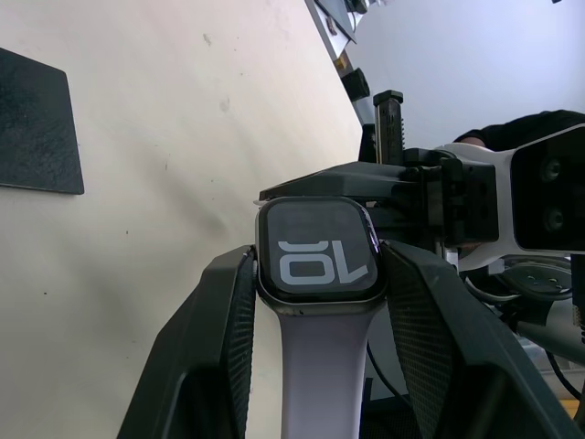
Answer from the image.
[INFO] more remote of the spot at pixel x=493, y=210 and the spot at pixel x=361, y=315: The spot at pixel x=493, y=210
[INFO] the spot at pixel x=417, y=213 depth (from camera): 0.153 m
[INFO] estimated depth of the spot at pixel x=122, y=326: 0.150 m
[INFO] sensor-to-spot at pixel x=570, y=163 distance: 0.122 m
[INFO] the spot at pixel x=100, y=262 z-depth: 0.151 m
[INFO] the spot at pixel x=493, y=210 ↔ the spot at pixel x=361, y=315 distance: 0.095 m
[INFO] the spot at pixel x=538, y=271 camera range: 0.327 m
